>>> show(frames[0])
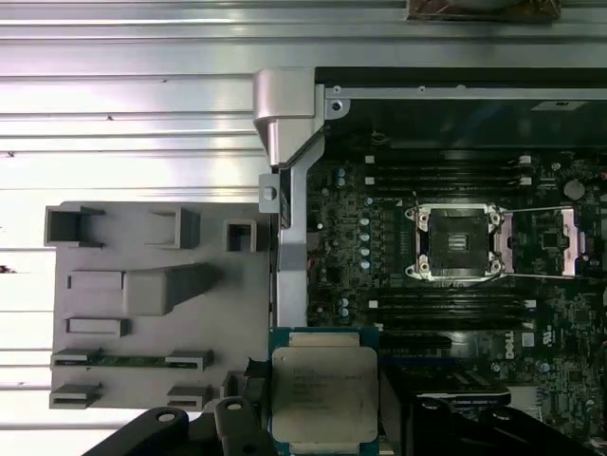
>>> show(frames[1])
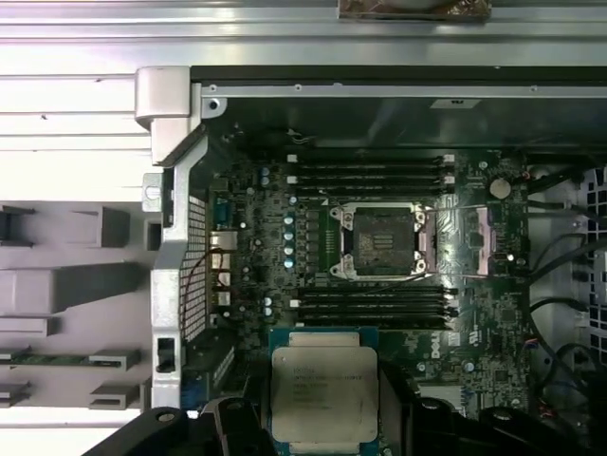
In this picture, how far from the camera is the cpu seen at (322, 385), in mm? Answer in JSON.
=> {"value_mm": 152}
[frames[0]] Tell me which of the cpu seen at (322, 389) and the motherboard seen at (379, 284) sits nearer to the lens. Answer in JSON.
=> {"value": "cpu"}
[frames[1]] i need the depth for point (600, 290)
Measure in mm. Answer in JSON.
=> {"value_mm": 289}
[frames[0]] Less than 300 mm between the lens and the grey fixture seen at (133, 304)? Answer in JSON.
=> {"value": true}
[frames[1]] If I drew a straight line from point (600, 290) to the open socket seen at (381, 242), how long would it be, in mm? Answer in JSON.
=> {"value_mm": 176}
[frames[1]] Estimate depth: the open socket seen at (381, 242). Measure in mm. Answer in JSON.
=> {"value_mm": 364}
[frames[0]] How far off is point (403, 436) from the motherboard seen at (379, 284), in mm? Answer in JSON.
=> {"value_mm": 257}
